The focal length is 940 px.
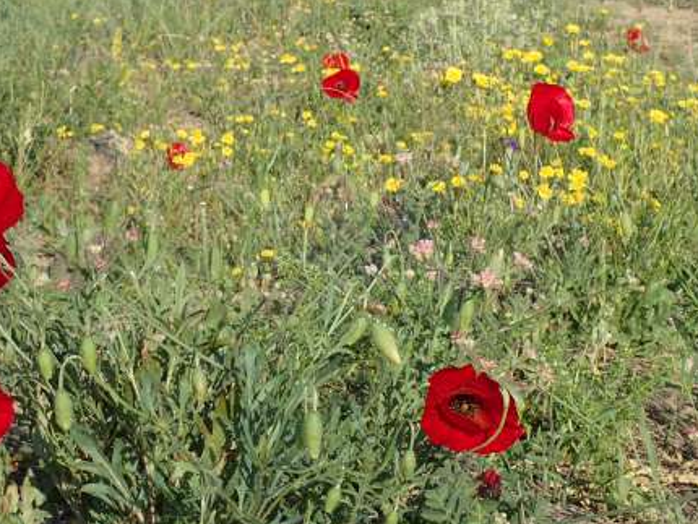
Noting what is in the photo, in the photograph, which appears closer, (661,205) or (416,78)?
(661,205)

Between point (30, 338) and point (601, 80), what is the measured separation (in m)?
3.05

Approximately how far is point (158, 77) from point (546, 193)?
2532mm

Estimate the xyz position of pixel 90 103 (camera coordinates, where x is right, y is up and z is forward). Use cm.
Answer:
(-112, 69, 412)

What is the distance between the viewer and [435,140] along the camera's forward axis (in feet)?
12.2

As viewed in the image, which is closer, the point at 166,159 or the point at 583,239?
the point at 583,239

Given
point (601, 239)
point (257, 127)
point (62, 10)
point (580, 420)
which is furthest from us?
point (62, 10)

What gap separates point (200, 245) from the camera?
2.85 meters

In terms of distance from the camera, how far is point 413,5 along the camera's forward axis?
5.84 metres

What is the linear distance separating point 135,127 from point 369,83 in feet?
3.53

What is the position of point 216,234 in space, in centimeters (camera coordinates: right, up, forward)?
(-41, 9, 295)

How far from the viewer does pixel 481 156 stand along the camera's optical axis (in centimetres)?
339

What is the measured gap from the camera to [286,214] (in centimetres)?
305

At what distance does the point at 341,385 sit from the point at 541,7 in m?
4.46

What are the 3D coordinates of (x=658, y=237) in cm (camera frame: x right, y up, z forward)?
(90, 7, 274)

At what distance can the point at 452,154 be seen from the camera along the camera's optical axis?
3430 mm

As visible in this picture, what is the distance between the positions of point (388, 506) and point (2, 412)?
64cm

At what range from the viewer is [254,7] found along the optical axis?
5.76 m

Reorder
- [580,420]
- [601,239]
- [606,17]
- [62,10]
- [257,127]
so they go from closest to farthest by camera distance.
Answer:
[580,420] → [601,239] → [257,127] → [62,10] → [606,17]

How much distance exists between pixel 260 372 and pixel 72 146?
2.63 metres

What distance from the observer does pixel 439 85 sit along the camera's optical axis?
4007 mm

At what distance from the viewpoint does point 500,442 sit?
1475 mm
